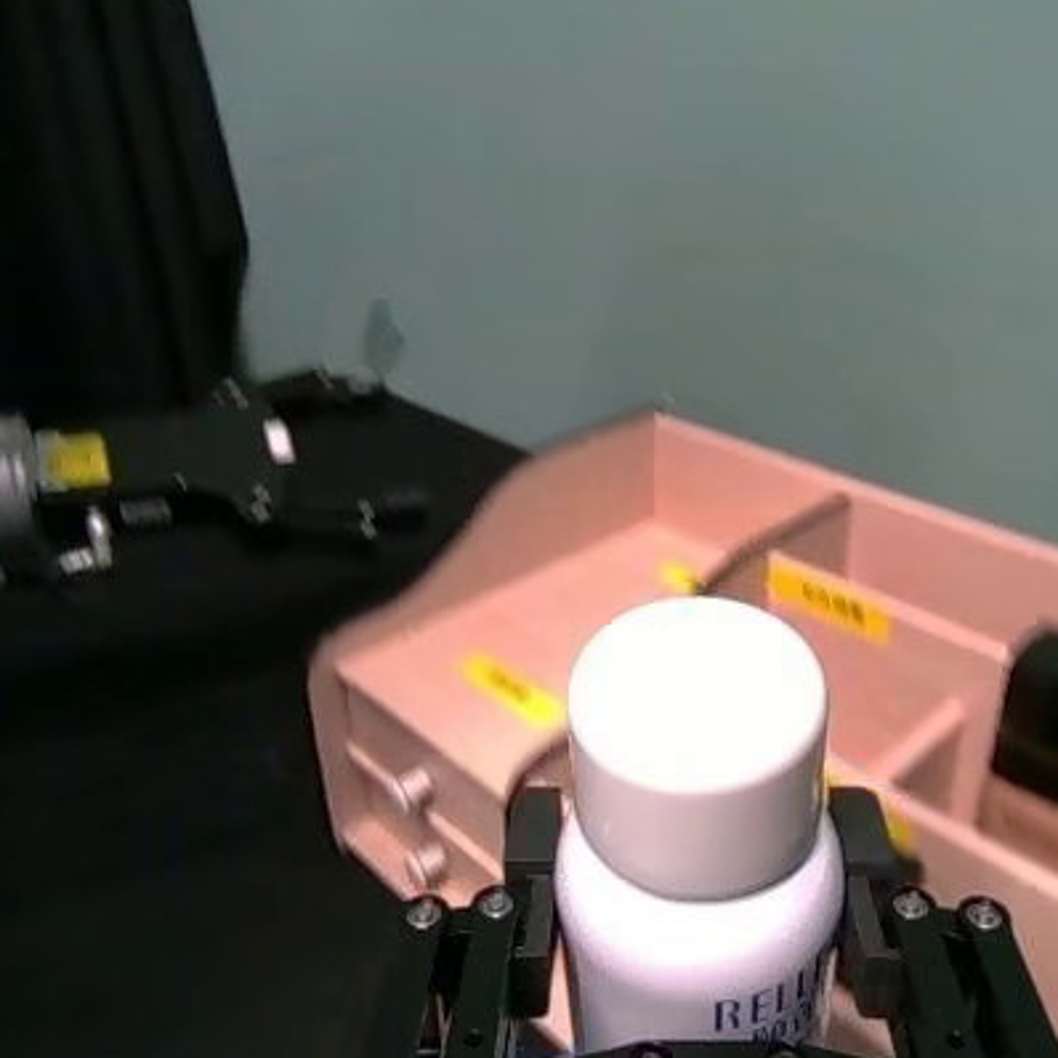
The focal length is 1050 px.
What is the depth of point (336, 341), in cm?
95.4
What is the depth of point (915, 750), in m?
0.320
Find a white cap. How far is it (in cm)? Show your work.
Pixel: (697, 695)
Edges: (697, 596), (697, 897)
Size in pixels = 897 − 596 = 301 px
True size ≈ 3.9 cm
Distance from the camera = focal length × true size ÷ size in pixels = 1050 × 3.9 ÷ 301 = 13.6 cm
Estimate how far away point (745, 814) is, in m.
0.125
